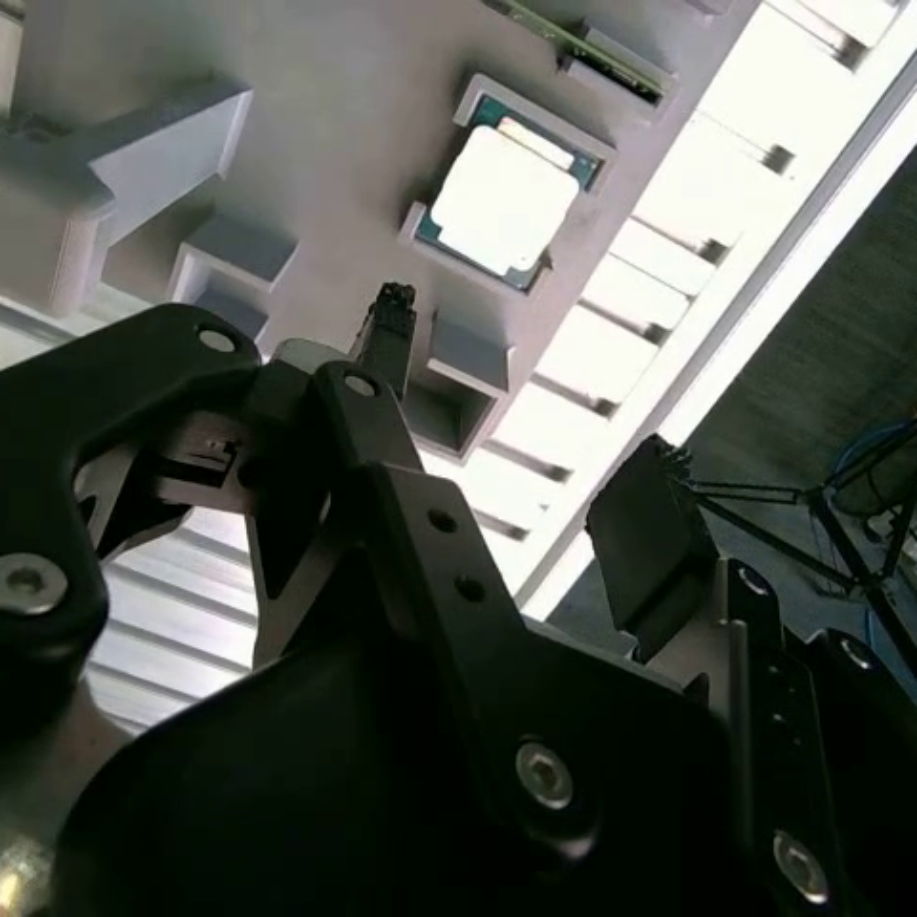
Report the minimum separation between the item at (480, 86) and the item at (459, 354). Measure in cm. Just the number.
7.3
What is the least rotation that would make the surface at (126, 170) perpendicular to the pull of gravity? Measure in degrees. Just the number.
88
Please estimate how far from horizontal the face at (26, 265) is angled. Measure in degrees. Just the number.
2
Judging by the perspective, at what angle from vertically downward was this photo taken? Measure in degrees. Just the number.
34
